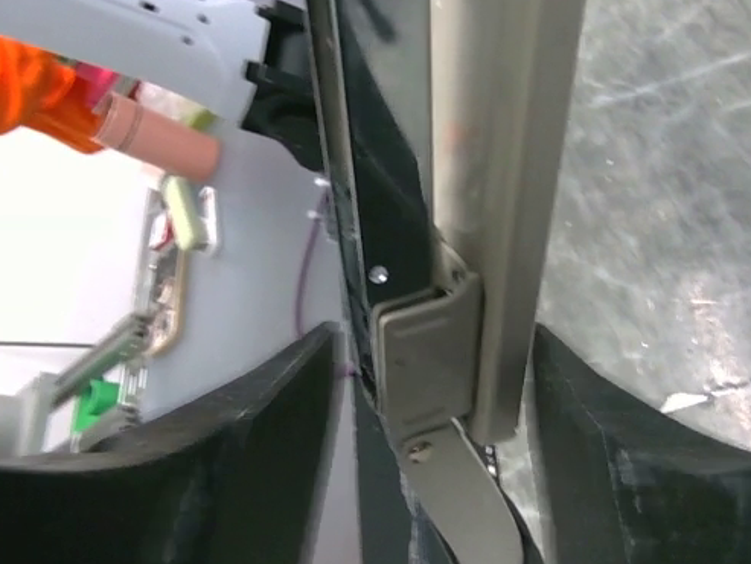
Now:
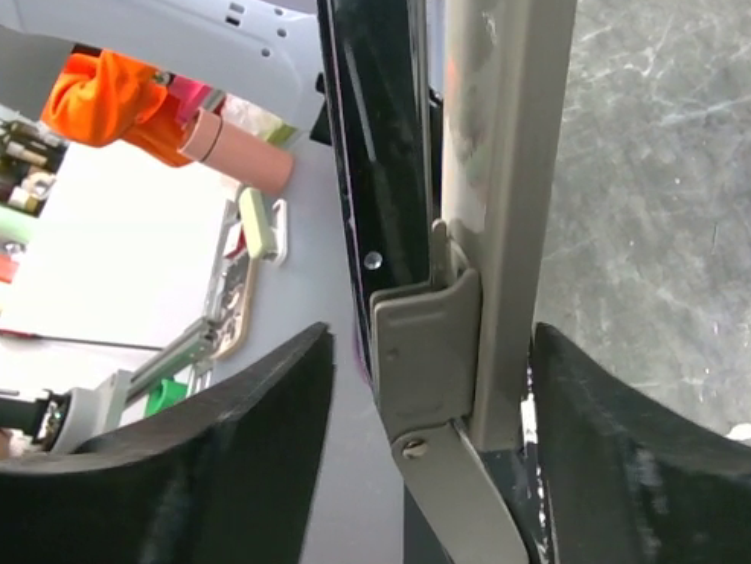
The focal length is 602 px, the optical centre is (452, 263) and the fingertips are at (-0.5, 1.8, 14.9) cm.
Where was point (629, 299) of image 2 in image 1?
[568, 279]
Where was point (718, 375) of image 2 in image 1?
[654, 349]
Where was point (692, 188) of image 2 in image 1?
[624, 169]
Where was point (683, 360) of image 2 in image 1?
[621, 336]
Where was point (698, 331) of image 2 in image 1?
[634, 307]
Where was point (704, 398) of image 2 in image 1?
[642, 371]
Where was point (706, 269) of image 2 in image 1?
[639, 247]
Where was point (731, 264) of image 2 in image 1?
[663, 242]
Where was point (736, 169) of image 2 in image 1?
[664, 150]
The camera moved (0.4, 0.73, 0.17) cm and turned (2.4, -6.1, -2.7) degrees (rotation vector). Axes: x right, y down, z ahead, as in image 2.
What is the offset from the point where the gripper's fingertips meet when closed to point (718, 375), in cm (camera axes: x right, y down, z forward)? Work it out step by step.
Match in image 1: (654, 349)
Lens distortion: small, but the parallax is too slight for a reliable depth
Depth ≈ 29.1 cm
Right of the camera = (x - centre x) × depth / focal length = (718 - 452) × 29.1 / 602 = 12.9 cm
Down from the camera = (y - centre y) × depth / focal length = (375 - 263) × 29.1 / 602 = 5.4 cm
From the fingertips = (right, down, depth) - fingertips = (12.9, 5.4, 29.1) - (-0.5, 1.8, 14.9) = (13.4, 3.6, 14.2) cm
Would closing now pinch that exact spot? no
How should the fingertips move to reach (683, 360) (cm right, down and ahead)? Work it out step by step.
Match in image 1: (621, 336)
Lens distortion: small, but the parallax is too slight for a reliable depth
Depth ≈ 30.8 cm
Right of the camera = (x - centre x) × depth / focal length = (683 - 452) × 30.8 / 602 = 11.8 cm
Down from the camera = (y - centre y) × depth / focal length = (360 - 263) × 30.8 / 602 = 5.0 cm
From the fingertips = (right, down, depth) - fingertips = (11.8, 5.0, 30.8) - (-0.5, 1.8, 14.9) = (12.3, 3.2, 15.9) cm
Would closing now pinch that exact spot? no
